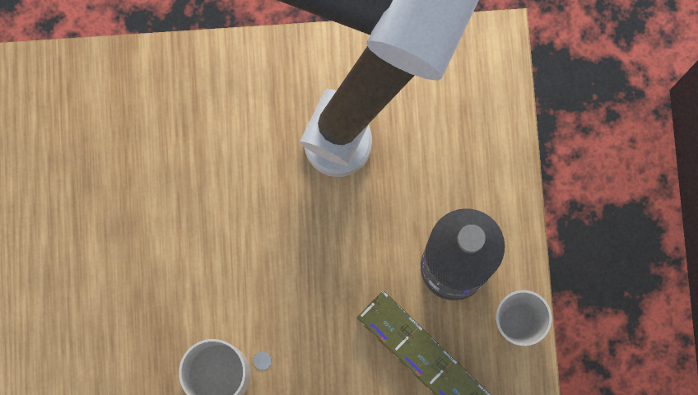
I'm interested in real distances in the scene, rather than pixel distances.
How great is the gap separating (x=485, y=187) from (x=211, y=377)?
0.435m

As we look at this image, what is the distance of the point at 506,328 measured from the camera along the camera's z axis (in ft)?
6.350

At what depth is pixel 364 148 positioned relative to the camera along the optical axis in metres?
1.940

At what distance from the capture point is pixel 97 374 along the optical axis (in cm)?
193.4

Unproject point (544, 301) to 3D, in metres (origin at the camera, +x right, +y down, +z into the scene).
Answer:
(0.243, 0.129, 1.854)

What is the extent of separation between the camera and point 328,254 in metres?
1.955

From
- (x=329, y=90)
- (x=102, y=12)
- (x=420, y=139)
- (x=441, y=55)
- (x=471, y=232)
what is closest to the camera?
(x=441, y=55)

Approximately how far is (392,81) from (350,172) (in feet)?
1.914

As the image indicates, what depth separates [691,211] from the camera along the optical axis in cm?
254.1

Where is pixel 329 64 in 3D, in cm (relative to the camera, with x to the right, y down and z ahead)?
(-2.6, -17.7, 199.3)

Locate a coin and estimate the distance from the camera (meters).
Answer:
[262,360], 1.933 meters

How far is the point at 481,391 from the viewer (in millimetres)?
1885

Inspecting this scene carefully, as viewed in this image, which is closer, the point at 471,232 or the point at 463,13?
the point at 463,13

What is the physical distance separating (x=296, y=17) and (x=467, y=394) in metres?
0.998

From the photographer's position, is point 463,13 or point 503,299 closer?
point 463,13

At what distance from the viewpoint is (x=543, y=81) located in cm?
264.8

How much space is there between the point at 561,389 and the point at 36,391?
3.284 ft

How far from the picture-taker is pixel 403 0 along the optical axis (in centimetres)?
120.1

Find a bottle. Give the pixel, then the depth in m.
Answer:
(462,253), 1.670 m
